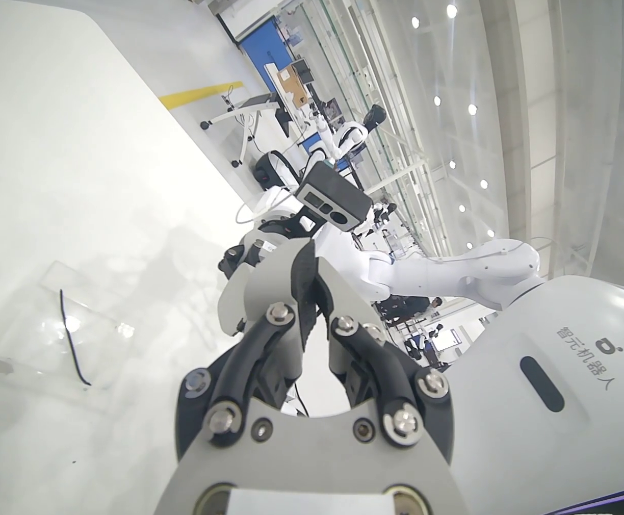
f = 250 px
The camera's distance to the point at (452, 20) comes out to 346 cm.
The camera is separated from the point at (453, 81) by 420 cm.
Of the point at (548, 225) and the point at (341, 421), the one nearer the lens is the point at (341, 421).
